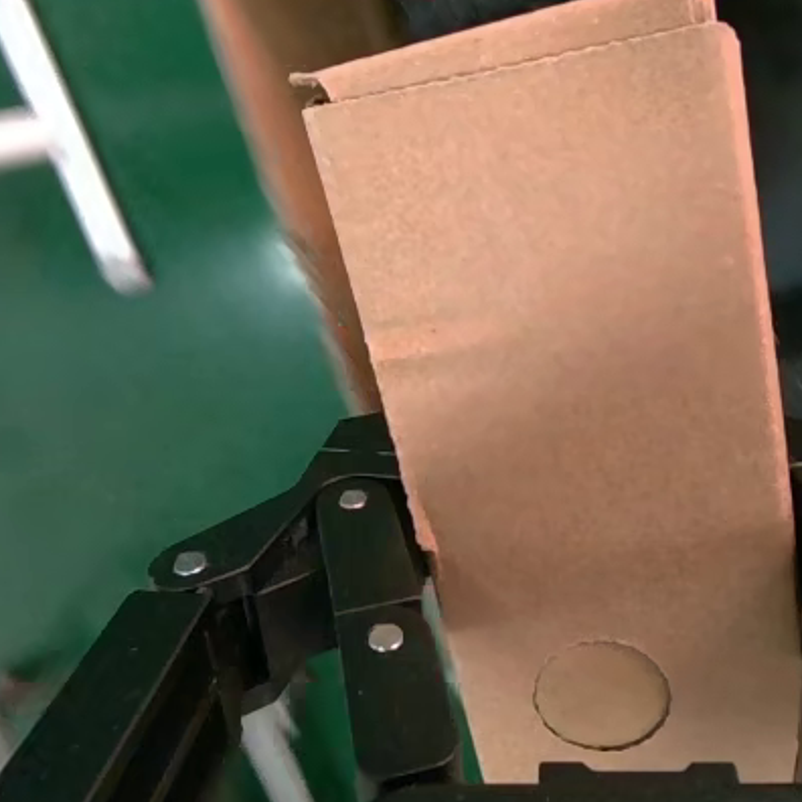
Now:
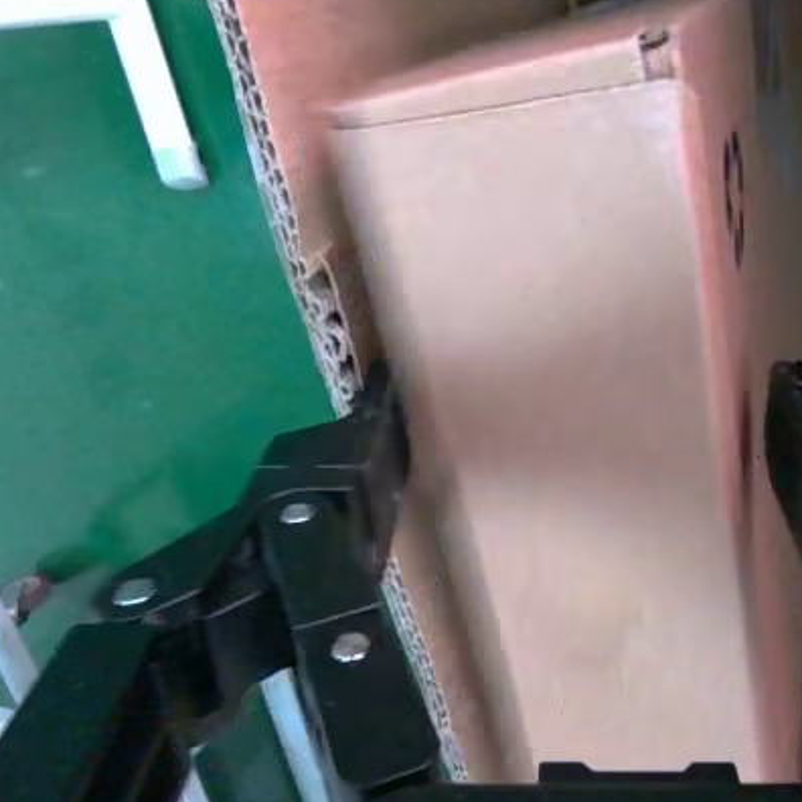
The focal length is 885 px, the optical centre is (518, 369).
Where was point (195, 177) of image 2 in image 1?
[140, 279]
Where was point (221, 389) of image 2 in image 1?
[175, 471]
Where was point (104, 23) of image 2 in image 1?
[46, 155]
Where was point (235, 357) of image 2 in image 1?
[186, 439]
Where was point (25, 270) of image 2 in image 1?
out of view
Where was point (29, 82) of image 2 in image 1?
out of view
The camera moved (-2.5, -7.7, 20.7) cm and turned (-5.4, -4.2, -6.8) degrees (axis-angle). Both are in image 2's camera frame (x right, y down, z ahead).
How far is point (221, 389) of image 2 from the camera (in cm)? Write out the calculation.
In image 1: (175, 471)
Lens distortion: small
With the camera's turn undone = (175, 471) rotated by (5.4, 4.2, 6.8) degrees = (244, 350)
Disparity in y = 350 − 389 = -39 px
Pixels from centre = 350 − 369 = -19 px
Depth = (focal length × move down − pixels from centre × move ahead) ÷ disparity = (885 × (-7.7) − (-19) × 20.7) ÷ (-39) = (-6814.5 − (-393.3)) ÷ (-39) = -6421.2 ÷ (-39) = 164.6 cm
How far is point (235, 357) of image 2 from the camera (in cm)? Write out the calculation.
In image 1: (186, 439)
Lens distortion: small
With the camera's turn undone = (186, 439) rotated by (5.4, 4.2, 6.8) degrees = (257, 320)
Disparity in y = 320 − 357 = -37 px
Pixels from centre = 320 − 369 = -49 px
Depth = (focal length × move down − pixels from centre × move ahead) ÷ disparity = (885 × (-7.7) − (-49) × 20.7) ÷ (-37) = (-6814.5 − (-1014.3)) ÷ (-37) = -5800.2 ÷ (-37) = 156.8 cm
